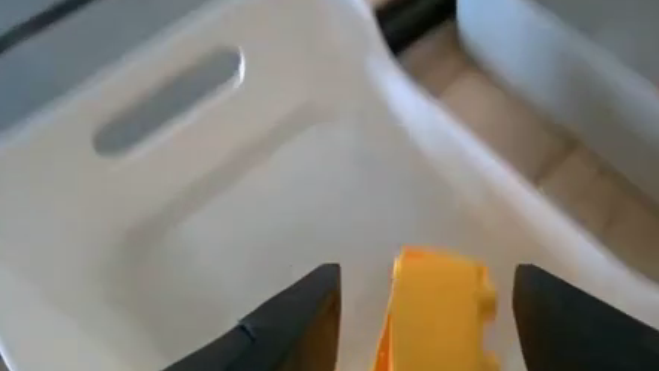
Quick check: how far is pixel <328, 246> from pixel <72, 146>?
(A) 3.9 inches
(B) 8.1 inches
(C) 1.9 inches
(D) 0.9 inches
(A)
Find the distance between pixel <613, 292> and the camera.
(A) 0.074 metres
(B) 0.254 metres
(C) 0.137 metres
(C)
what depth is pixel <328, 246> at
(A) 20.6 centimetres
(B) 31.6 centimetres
(A)
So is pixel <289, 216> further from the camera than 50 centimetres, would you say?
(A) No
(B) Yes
(A)
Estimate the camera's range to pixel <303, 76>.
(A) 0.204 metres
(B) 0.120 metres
(A)
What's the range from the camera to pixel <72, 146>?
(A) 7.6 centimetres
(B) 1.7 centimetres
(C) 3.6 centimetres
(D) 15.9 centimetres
(D)
